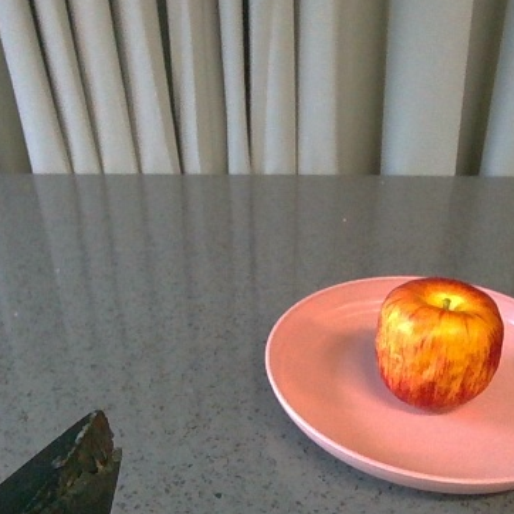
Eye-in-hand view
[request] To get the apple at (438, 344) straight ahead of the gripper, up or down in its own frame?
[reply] To aim directly at the apple at (438, 344), the end effector must shift, in its own frame, down.
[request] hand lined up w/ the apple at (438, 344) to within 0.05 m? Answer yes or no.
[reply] no
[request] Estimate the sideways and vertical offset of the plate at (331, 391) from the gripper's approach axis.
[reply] You'd move 1.7 cm to the right and 14.8 cm down.
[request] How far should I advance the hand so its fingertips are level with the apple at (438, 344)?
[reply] It's 16.1 cm.
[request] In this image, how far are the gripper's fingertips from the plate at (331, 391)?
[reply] Around 24.1 cm to the plate at (331, 391).
